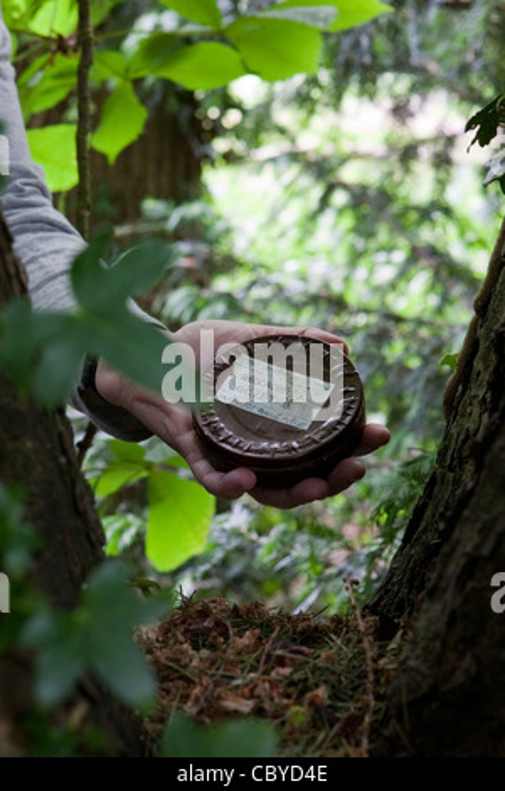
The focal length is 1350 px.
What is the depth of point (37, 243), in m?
1.004
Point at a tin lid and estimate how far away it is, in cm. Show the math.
Location: (280, 403)
Edges: (194, 419), (362, 387)
Size in the image = sqrt((362 - 194)**2 + (419 - 387)**2) = 171 px
True size ~ 12.4 cm
Distance = focal length * true size / size in the image = 1350 * 12.4 / 171 = 97.9 cm
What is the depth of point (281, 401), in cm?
98.0
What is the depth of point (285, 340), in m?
1.018
